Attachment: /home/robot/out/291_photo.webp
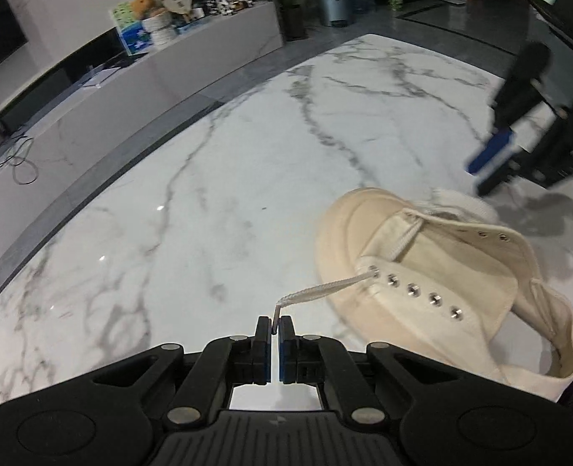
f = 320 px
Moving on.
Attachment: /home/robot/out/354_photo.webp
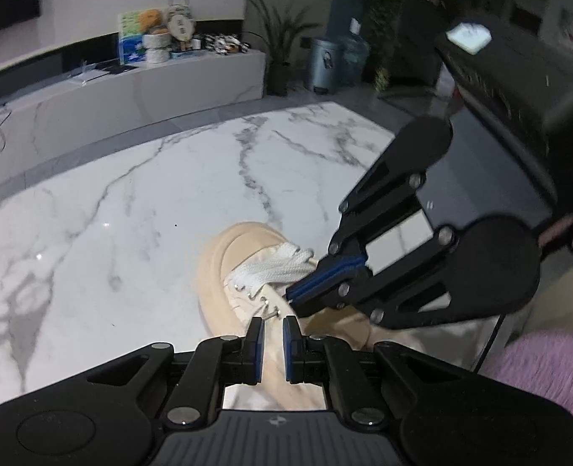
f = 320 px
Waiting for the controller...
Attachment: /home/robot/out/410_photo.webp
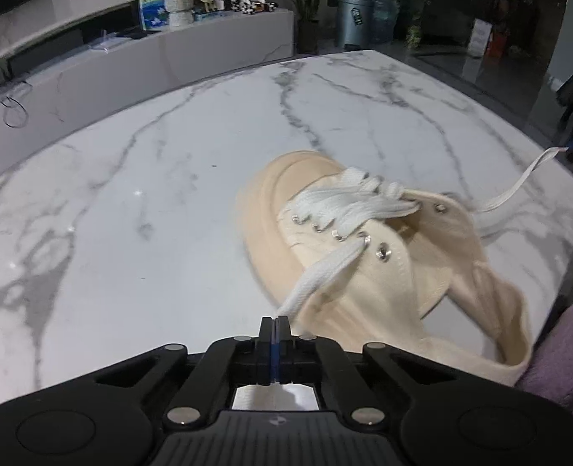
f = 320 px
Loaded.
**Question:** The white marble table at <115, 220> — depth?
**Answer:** 27.8 centimeters

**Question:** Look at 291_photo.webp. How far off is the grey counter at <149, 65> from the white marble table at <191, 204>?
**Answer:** 121.6 centimeters

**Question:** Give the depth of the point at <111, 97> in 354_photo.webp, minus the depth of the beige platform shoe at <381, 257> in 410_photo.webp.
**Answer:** 105.9 centimeters

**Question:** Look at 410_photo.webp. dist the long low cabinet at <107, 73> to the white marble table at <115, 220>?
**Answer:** 124.8 centimeters

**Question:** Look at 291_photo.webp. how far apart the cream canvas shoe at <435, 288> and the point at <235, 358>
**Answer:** 12.4 centimeters

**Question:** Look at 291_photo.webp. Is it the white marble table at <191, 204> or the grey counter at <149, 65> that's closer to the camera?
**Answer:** The white marble table

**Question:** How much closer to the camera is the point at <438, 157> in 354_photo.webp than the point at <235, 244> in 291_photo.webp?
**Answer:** 16.9 centimeters

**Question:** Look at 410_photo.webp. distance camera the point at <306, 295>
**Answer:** 17.7 centimeters

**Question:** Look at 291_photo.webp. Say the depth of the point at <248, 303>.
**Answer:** 28.1 centimeters

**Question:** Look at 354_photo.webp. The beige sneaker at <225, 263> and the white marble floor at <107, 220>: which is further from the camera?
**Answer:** The white marble floor

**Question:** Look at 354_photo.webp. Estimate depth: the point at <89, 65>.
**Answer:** 126.6 centimeters

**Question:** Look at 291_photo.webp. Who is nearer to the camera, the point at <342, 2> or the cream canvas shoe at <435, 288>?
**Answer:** The cream canvas shoe at <435, 288>

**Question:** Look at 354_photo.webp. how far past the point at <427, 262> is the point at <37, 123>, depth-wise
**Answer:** 86.7 centimeters

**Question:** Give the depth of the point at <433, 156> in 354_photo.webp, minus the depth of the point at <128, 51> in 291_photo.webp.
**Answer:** -111.9 centimeters

